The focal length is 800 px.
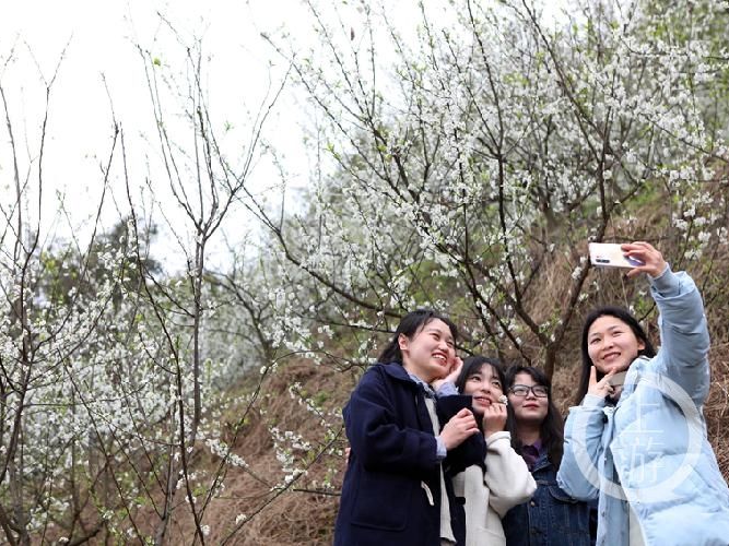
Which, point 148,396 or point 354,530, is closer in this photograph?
point 354,530

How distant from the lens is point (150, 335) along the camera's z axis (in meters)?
6.15

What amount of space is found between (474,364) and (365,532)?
870mm

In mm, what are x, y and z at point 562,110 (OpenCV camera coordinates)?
(1484, -1218, 5968)

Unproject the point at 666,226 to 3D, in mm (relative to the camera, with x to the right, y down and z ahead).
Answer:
(2488, -383, 6558)

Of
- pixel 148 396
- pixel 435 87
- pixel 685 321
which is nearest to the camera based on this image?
pixel 685 321

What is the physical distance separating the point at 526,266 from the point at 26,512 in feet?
14.3

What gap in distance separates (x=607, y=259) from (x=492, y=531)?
37.9 inches

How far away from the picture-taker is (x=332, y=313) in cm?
1054

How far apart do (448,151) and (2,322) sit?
9.12 ft

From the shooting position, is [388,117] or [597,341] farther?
[388,117]

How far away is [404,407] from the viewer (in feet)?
8.52

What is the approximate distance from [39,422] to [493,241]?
4.71 meters

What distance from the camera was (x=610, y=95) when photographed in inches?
191

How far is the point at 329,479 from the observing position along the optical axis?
5161mm

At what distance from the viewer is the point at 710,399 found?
452cm

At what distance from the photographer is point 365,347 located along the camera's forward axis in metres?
4.84

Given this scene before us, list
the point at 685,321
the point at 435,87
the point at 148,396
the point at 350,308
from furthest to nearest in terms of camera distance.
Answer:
the point at 350,308 > the point at 148,396 > the point at 435,87 > the point at 685,321

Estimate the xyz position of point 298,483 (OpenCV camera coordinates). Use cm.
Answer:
(-51, 165, 625)

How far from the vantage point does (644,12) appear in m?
7.68

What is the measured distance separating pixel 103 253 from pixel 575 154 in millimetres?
4001

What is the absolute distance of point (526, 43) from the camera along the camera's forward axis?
6808mm

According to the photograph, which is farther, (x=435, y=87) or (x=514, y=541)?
(x=435, y=87)
